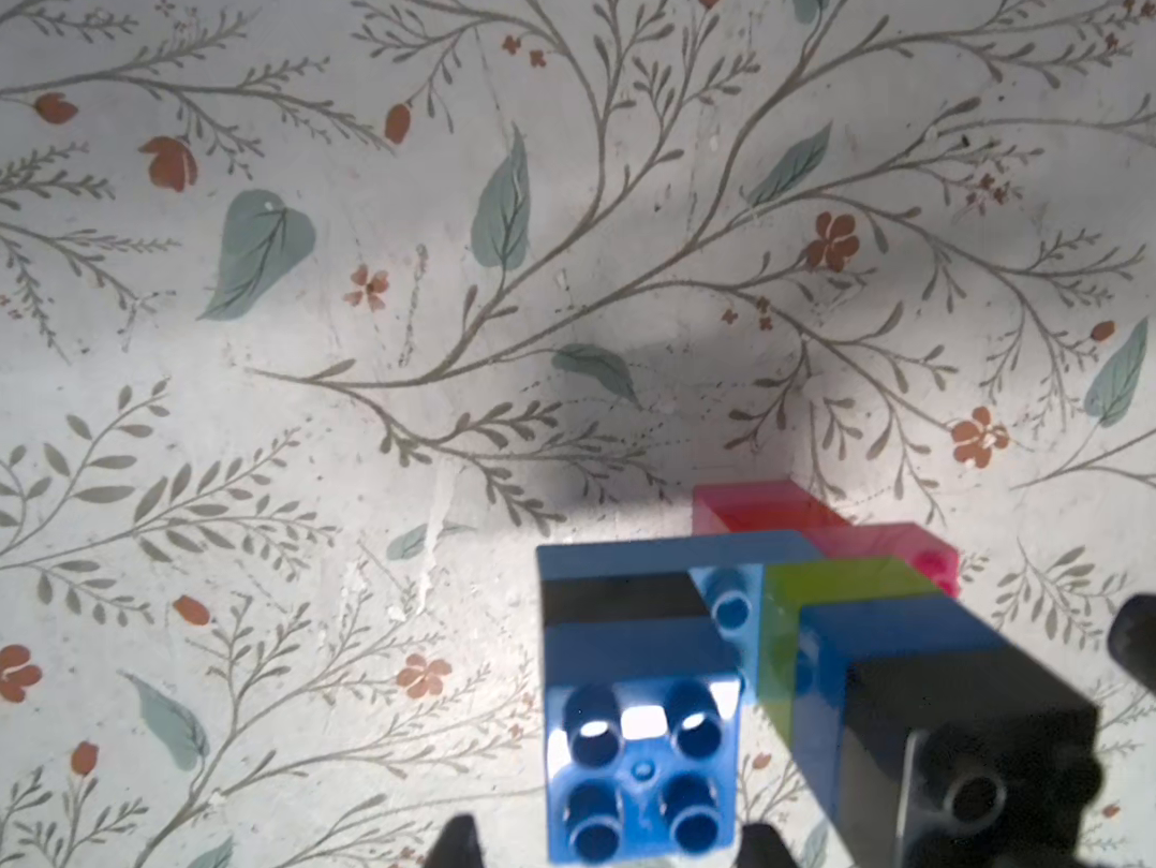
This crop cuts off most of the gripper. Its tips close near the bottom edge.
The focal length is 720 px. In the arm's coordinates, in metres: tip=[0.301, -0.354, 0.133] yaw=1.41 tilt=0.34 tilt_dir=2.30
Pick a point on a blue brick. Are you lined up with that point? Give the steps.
Blue brick: pixel (641, 681)
Spot straight below the gripper: (608, 777)
Gap right in the picture ≈ 0.006 m
Gap up in the picture ≈ 0.014 m
Picture right, in the arm's axes = (cos(yaw), sin(yaw)) = (cos(1.41), sin(1.41)) = (0.160, 0.987)
Picture up, in the arm's axes = (-sin(yaw), cos(yaw)) = (-0.987, 0.160)
Move = gap right × picture right + gap up × picture up = 0.006 × (0.160, 0.987) + 0.014 × (-0.987, 0.160) = (-0.013, 0.008) m
Goal = tip + move = (0.301, -0.354) + (-0.013, 0.008) = (0.288, -0.346) m
Length of the move = √((-0.013)² + 0.008²) = 0.015 m
Lined up (within 0.02 m)? 0.015 < 0.02, so yes
